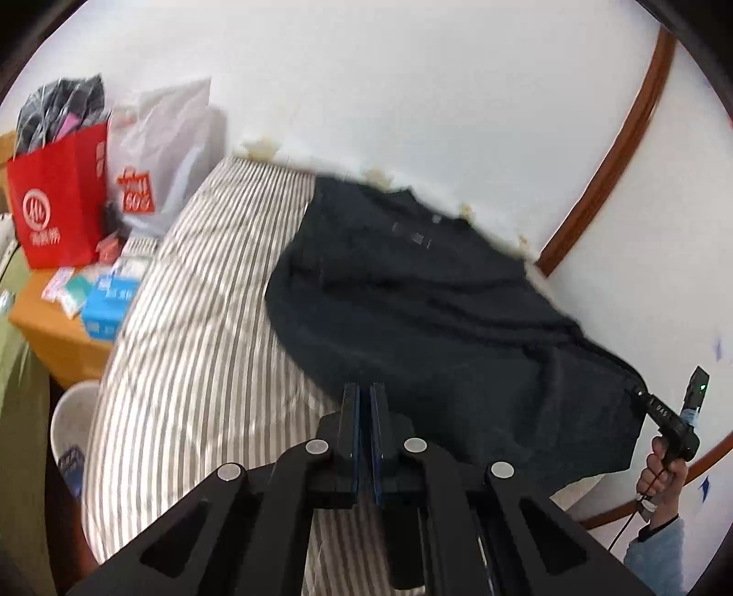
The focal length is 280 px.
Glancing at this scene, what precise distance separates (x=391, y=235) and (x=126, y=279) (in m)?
0.423

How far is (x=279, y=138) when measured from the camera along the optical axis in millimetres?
477

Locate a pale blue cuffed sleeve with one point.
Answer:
(658, 546)

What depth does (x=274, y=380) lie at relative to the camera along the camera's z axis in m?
0.217

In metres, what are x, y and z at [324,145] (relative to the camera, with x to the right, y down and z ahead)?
(-0.079, -0.360, 0.506)

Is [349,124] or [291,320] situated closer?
[291,320]

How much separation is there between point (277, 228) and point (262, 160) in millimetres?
230

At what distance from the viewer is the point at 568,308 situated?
0.767m

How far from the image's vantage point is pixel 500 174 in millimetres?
601

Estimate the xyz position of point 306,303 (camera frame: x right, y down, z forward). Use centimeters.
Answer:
(-5.1, -1.3, 26.0)

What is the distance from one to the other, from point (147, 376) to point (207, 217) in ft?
0.764

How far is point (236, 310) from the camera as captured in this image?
246mm

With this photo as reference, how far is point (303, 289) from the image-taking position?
0.272 metres

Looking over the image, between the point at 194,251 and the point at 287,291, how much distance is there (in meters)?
0.125

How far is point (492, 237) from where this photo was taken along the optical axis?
2.215 ft

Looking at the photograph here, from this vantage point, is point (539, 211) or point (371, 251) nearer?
point (371, 251)

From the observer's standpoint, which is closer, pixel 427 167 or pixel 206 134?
pixel 206 134

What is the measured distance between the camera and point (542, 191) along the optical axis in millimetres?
643
